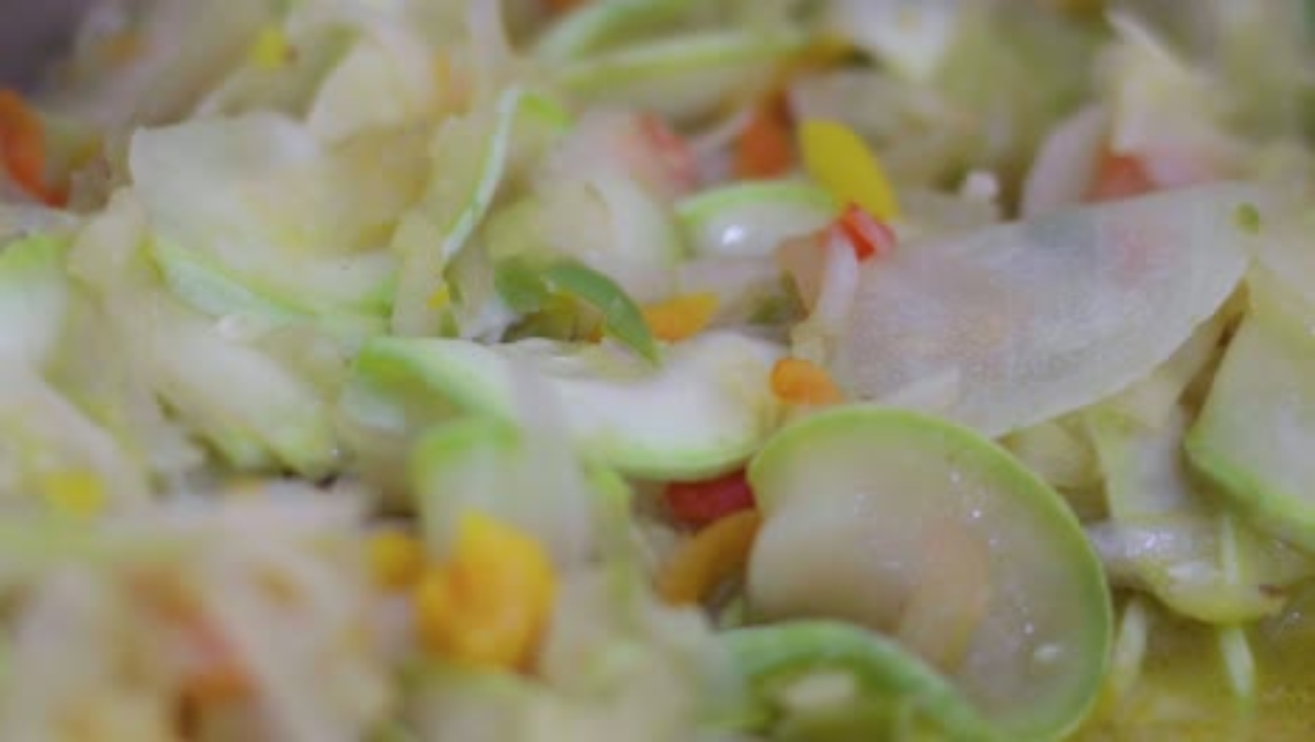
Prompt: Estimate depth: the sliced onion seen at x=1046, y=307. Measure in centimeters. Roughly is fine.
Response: 28

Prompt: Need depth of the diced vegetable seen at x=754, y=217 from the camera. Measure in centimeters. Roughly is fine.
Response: 31

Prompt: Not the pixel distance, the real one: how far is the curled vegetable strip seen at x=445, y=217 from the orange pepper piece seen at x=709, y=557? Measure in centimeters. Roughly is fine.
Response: 5

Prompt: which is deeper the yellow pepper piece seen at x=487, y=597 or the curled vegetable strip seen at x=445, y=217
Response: curled vegetable strip

